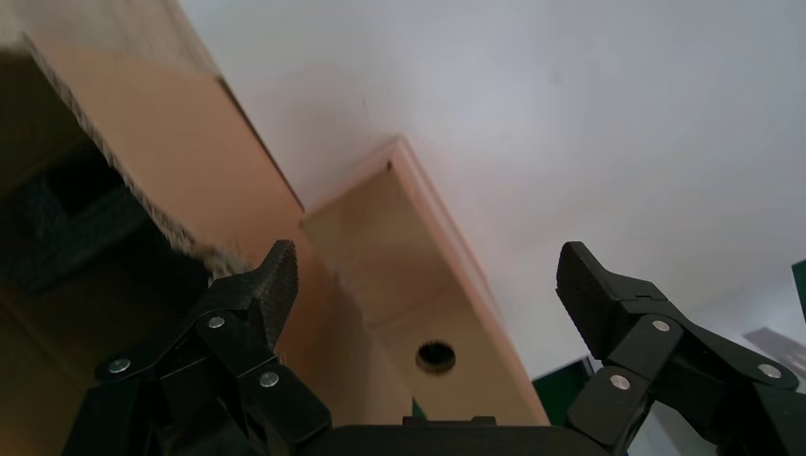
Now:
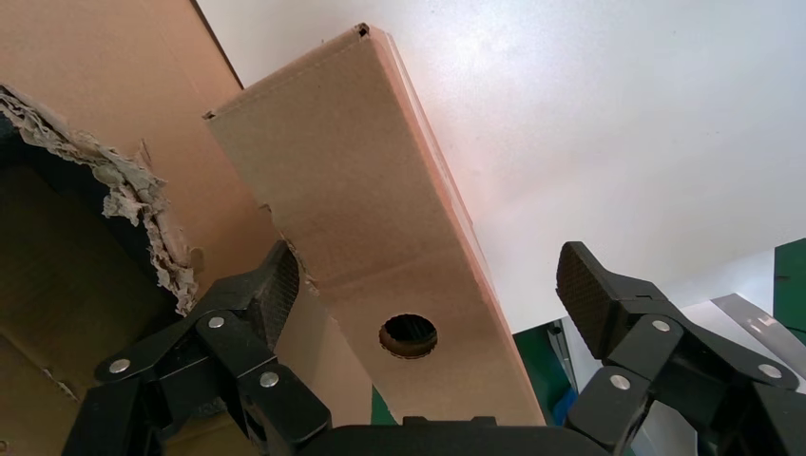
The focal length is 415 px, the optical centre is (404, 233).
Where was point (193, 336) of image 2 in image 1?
on the gripper
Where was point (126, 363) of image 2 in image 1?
on the gripper
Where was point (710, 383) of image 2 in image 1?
on the gripper
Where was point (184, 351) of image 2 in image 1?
on the gripper
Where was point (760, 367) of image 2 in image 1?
on the gripper
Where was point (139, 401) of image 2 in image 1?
on the gripper
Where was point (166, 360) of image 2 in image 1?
on the gripper
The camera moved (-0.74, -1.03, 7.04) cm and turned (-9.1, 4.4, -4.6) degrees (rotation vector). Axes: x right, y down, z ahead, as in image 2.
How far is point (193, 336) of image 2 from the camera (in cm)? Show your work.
Match in image 1: it moves with the camera, so can't triangulate
Depth ≈ 10.6 cm
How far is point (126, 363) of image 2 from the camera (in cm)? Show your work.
Match in image 1: it moves with the camera, so can't triangulate
Depth ≈ 9.3 cm
